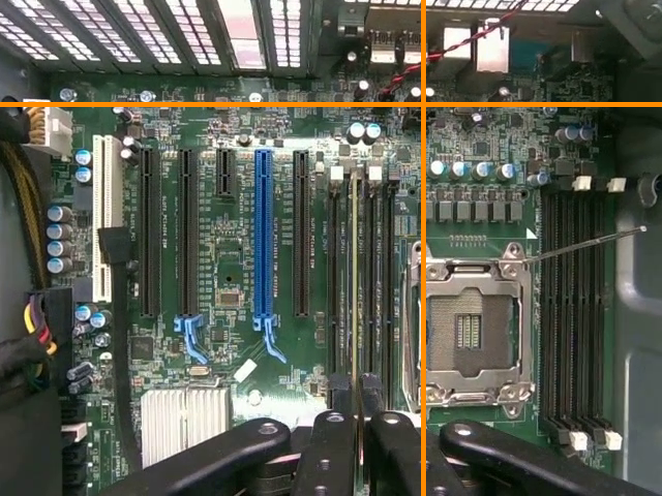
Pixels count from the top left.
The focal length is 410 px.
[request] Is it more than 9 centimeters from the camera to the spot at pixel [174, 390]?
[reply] yep
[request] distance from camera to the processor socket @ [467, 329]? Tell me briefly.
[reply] Its depth is about 23.1 centimeters.
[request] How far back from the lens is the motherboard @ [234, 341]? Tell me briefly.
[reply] Looks like 22.4 centimeters.
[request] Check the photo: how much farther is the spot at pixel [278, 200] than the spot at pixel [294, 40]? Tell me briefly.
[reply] 3.9 centimeters farther.
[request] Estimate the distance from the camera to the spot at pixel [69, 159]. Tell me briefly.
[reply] Approximately 21.6 centimeters.
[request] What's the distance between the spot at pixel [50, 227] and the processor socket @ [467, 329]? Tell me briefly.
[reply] approx 23.1 centimeters
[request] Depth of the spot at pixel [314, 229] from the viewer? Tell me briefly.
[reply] 22.6 centimeters from the camera.
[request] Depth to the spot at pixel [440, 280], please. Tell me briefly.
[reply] Its depth is about 22.9 centimeters.
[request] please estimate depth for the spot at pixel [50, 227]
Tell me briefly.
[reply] 20.9 centimeters, roughly.
